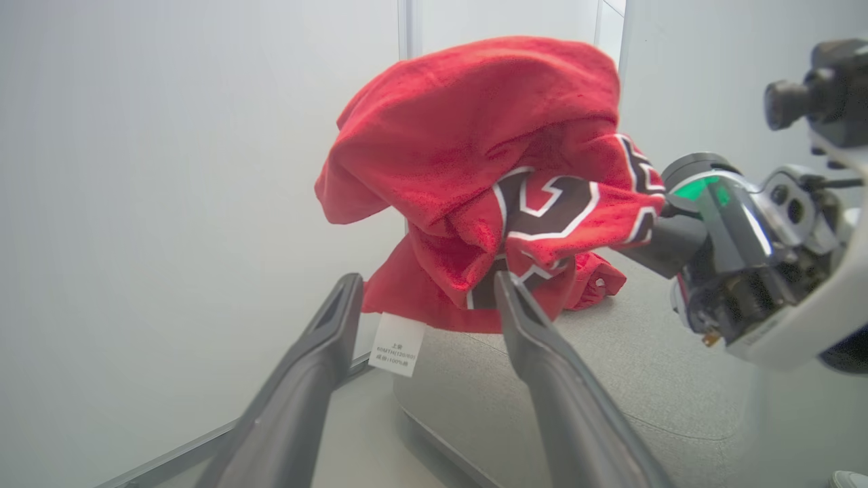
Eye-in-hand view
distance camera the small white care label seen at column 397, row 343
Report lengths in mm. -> It's about 167 millimeters away.
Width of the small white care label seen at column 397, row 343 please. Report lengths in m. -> I'd estimate 0.023 meters.
